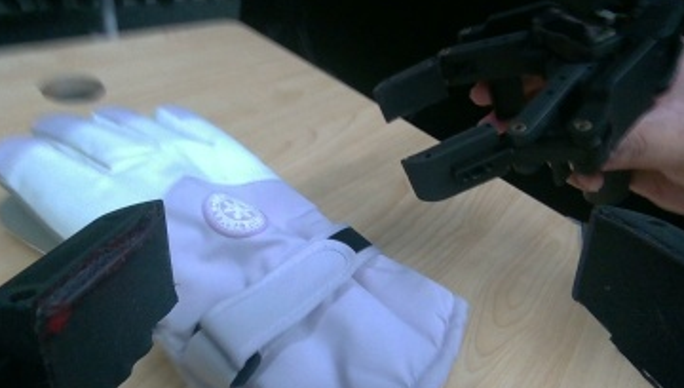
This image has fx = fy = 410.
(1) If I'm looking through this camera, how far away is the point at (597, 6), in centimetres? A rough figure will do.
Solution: About 18 cm.
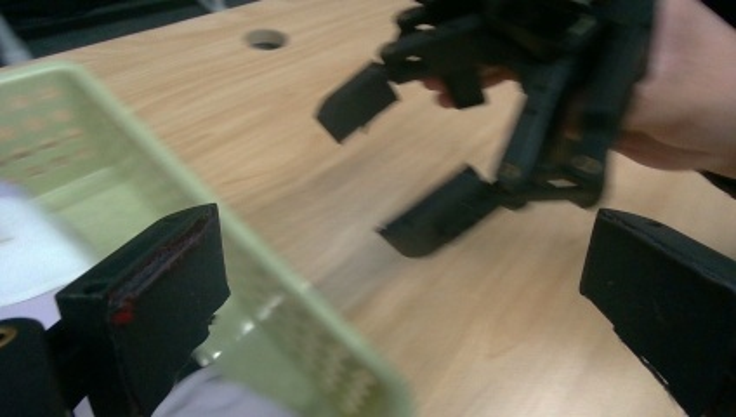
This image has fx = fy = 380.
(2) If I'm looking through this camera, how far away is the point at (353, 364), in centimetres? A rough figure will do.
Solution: About 16 cm.
